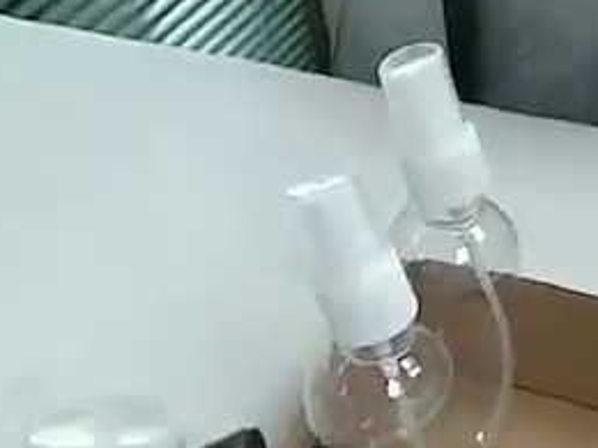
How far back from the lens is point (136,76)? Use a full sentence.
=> In camera coordinates, point (136,76) has a depth of 0.556 m.
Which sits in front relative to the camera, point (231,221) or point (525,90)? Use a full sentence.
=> Looking at point (231,221) and point (525,90), the camera sits closer to point (231,221).
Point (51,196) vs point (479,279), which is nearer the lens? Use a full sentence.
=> Comparing point (51,196) with point (479,279), the nearer to the camera is point (479,279).
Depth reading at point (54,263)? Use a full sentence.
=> From the lens, point (54,263) is about 0.449 m away.
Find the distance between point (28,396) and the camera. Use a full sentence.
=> The range from the camera to point (28,396) is 0.391 m.
